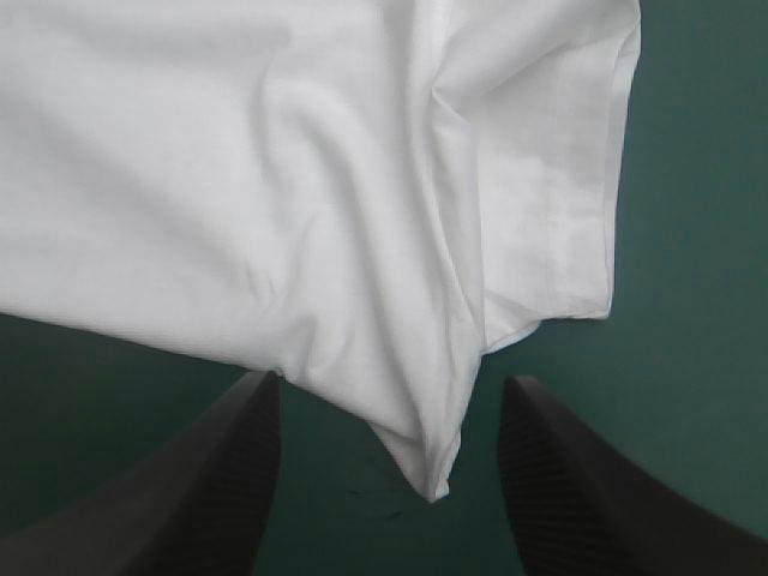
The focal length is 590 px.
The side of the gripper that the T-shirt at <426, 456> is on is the right.
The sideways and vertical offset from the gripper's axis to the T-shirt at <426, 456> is 0.02 m to the right and 0.08 m down.
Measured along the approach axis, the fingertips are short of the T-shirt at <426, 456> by 0.09 m.
